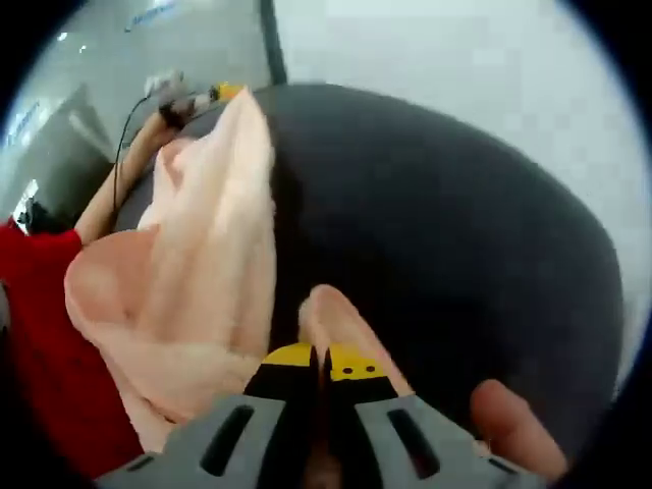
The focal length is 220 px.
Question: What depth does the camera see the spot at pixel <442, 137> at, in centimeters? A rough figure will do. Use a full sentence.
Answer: The z-distance from the camera to the spot at pixel <442, 137> is 30 cm.

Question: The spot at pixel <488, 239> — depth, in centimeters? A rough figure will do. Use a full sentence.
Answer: The range from the camera to the spot at pixel <488, 239> is 16 cm.

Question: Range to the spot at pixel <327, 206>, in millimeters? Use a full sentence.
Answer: From the lens, the spot at pixel <327, 206> is about 195 mm away.

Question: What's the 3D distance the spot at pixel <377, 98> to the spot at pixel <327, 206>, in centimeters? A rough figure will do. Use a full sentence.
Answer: The distance of the spot at pixel <377, 98> from the spot at pixel <327, 206> is about 46 cm.

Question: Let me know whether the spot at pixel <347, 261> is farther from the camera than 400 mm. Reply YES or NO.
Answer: NO.

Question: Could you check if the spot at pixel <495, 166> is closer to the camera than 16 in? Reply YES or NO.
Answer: YES.

